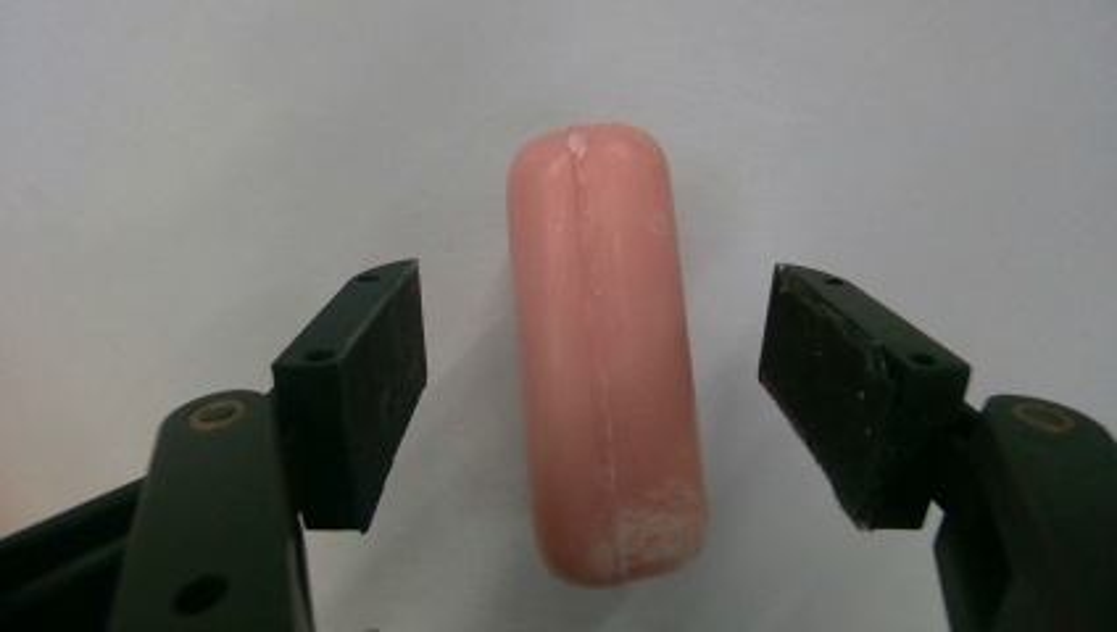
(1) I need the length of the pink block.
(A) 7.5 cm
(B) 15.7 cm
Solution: A
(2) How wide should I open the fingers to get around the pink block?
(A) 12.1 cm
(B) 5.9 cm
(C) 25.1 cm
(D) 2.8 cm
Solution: D
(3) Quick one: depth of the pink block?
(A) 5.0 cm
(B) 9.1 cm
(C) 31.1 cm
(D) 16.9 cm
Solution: B
